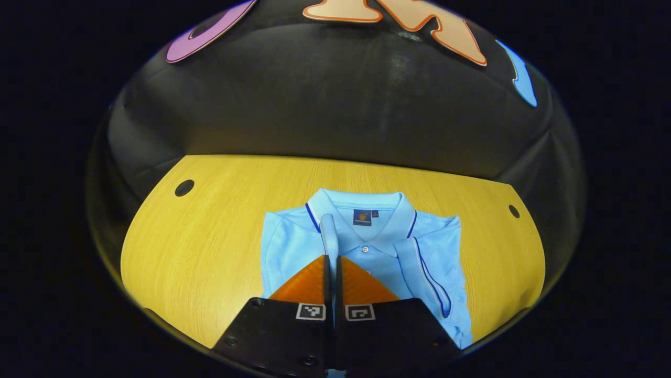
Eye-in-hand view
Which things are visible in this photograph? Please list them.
Polo shirt, table, gripper, large colourful letters
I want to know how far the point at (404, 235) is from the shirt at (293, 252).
About 0.145 metres
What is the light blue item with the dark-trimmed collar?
A polo shirt
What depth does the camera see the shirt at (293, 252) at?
About 0.187 metres
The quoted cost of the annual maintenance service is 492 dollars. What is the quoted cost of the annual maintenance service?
The quoted cost of the annual maintenance service is 492 dollars.
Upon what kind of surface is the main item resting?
A yellowish wooden table
